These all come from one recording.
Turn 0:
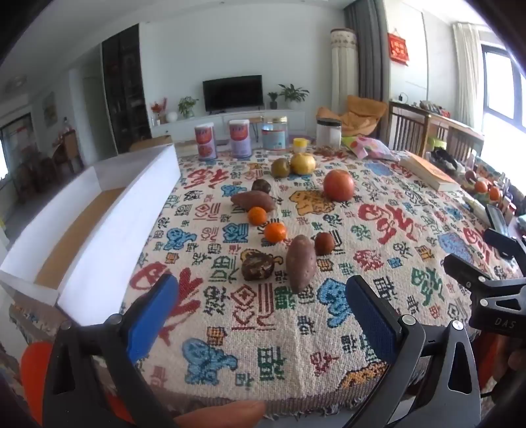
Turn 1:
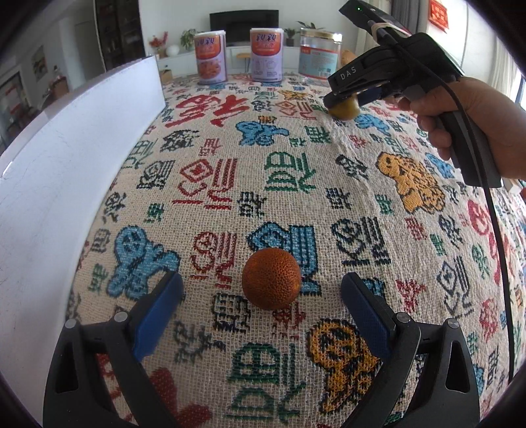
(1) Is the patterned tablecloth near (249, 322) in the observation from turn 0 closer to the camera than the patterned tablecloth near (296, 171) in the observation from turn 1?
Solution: No.
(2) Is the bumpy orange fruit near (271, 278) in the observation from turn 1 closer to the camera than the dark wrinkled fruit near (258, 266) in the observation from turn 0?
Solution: Yes.
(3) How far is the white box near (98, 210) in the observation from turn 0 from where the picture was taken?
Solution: ~41.2 centimetres.
